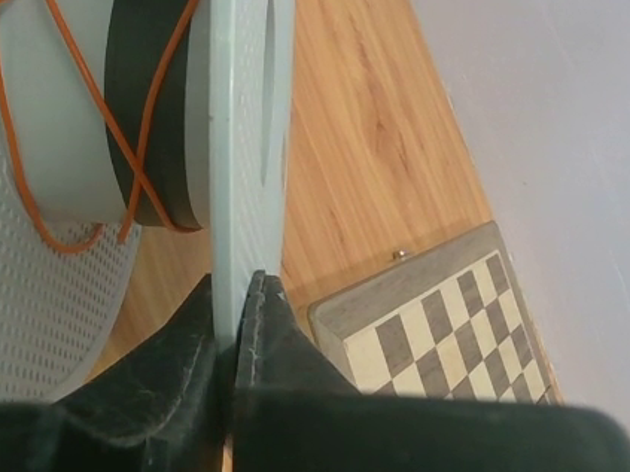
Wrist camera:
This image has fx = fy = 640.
1. Give me the depth of the surface at (295, 128).
(1) 29.1in
(2) 4.2in
(3) 8.0in
(4) 15.3in
4
2. Could you work out the distance between the surface at (313, 37) and the surface at (382, 456)?
(1) 11.3in
(2) 16.8in
(3) 5.1in
(4) 7.6in
2
3. What's the extra depth of the surface at (548, 197) beyond the surface at (312, 54)?
(1) 11.8in
(2) 21.5in
(3) 39.0in
(4) 6.5in
4
4. How far is the surface at (313, 37) from where the picture was taken?
(1) 29.0in
(2) 17.1in
2
5. Work out whether the surface at (382, 456) or the surface at (449, 381) is the more distant one.
(1) the surface at (449, 381)
(2) the surface at (382, 456)
1
6. How far from the camera would you say the surface at (361, 154) is?
(1) 10.6in
(2) 3.8in
(3) 6.4in
(4) 17.6in
4
7. So how far is the surface at (548, 197) from the surface at (449, 381)?
(1) 19.8in
(2) 10.0in
2
